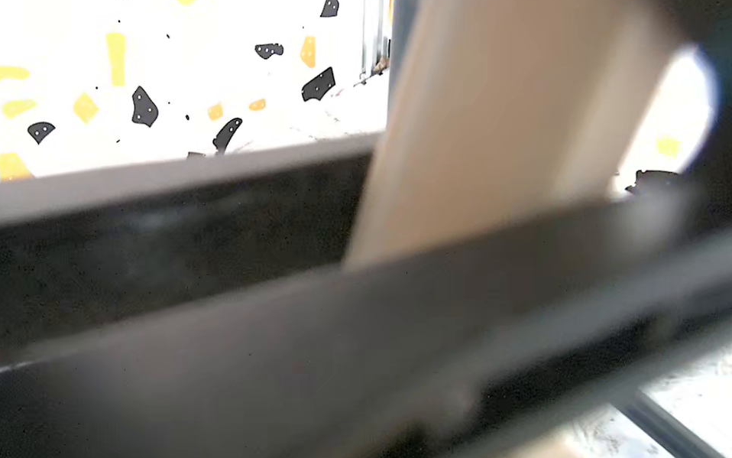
the surface at (x=95, y=149) depth (from camera): 54.2 cm
farthest of the surface at (x=617, y=418) and the surface at (x=304, y=21): the surface at (x=304, y=21)
nearer of the surface at (x=28, y=24) and the surface at (x=224, y=105): the surface at (x=28, y=24)
the surface at (x=144, y=29) distance from viewpoint: 53.1 cm
the surface at (x=58, y=34) camera range: 47.5 cm
